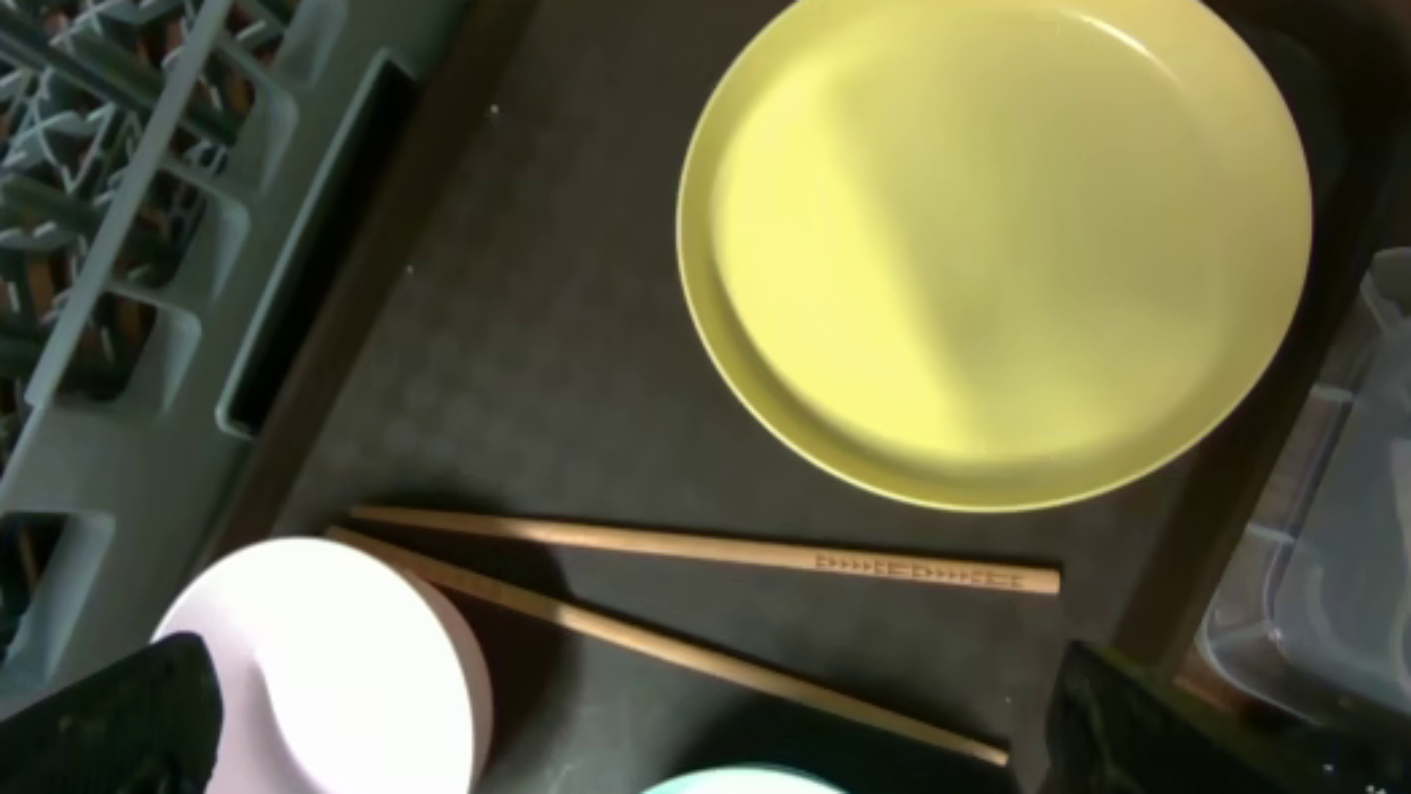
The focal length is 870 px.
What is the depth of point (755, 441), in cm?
29.6
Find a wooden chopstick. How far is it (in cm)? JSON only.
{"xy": [722, 663], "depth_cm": 28.7}
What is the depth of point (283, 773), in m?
0.31
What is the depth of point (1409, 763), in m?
0.24
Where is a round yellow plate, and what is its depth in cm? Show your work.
Pixel: (996, 186)
Endpoints: (680, 223), (1310, 223)
Span in the image = 1310 - 680 = 630 px
True span ≈ 18.8 cm
Depth = focal length × true span / span in the image = 870 × 18.8 / 630 = 26.0 cm
